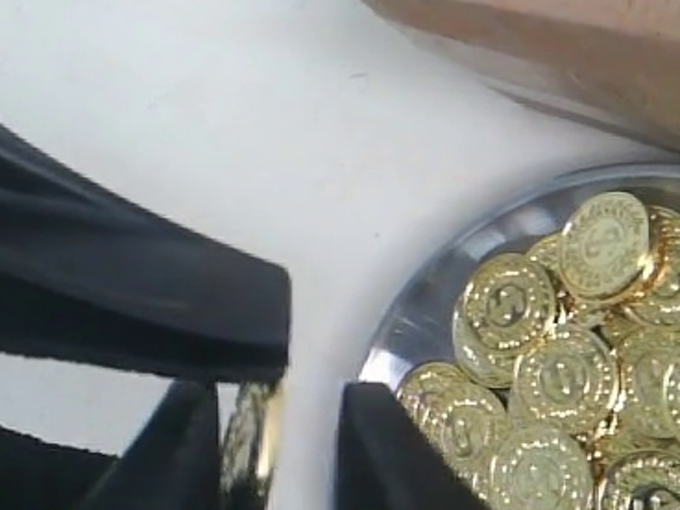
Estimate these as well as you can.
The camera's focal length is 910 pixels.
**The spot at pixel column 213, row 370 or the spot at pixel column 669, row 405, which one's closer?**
the spot at pixel column 213, row 370

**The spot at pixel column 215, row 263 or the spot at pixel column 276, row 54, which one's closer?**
the spot at pixel column 215, row 263

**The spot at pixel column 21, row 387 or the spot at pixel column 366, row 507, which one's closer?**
the spot at pixel column 366, row 507

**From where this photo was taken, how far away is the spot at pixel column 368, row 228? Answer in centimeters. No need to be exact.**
about 39 cm

